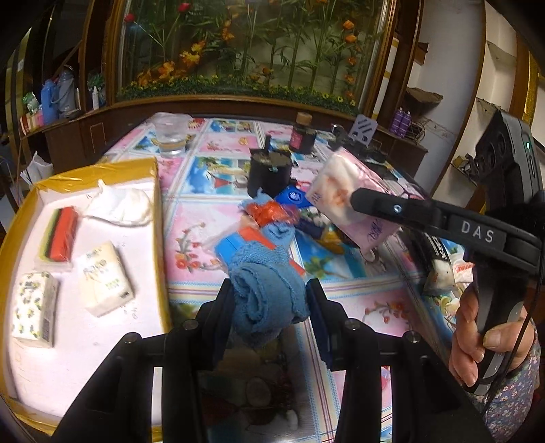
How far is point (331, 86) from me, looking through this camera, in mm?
I'd say 1191 mm.
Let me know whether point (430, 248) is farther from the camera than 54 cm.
No
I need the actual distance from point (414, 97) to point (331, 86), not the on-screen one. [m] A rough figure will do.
Best guess: 0.67 m.
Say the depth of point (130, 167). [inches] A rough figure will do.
10 in from the camera.
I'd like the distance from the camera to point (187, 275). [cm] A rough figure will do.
Depth: 19 cm.
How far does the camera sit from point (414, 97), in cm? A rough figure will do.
Somewhere near 108 cm.
